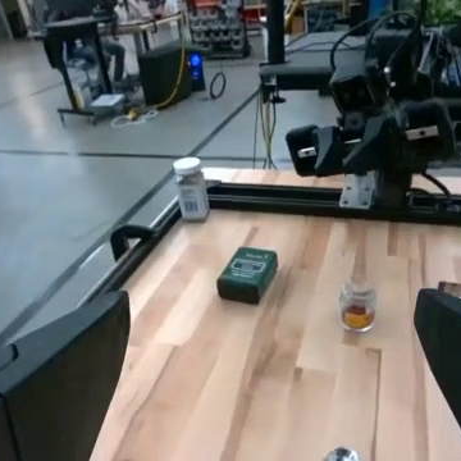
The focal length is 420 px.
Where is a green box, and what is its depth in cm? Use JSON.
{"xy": [250, 270], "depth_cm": 55.2}
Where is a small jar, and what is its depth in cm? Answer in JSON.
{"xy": [357, 296], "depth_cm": 45.8}
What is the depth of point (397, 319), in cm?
49.1
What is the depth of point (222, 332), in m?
0.505
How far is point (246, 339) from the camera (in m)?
0.491
